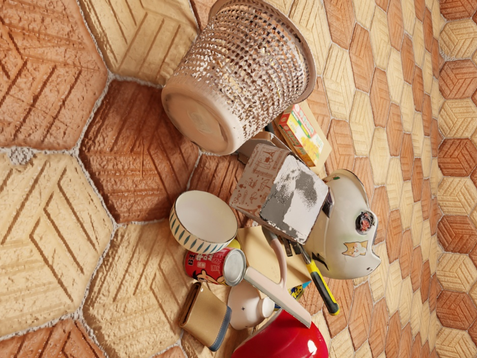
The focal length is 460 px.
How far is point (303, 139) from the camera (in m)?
1.085
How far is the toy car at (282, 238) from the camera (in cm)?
106.7
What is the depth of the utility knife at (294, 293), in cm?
114.2
